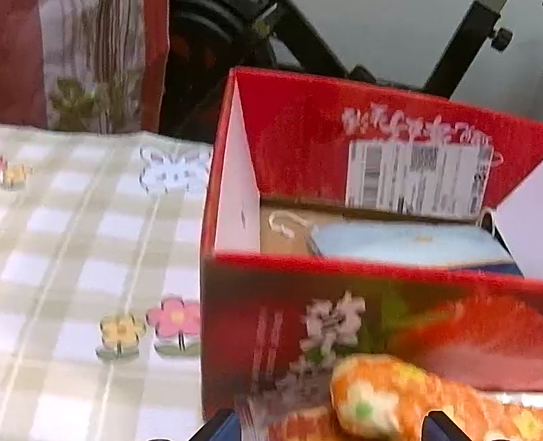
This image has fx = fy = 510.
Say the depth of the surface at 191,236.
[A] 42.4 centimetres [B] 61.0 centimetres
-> A
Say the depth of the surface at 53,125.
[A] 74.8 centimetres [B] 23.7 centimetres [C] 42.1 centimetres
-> A
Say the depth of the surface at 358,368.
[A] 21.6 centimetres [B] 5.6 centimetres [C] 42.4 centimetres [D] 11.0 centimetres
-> A
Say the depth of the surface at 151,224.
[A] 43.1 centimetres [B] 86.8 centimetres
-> A
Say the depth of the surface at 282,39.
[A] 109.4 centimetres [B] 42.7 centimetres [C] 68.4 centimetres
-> A
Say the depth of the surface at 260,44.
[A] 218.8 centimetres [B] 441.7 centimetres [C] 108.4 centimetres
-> C
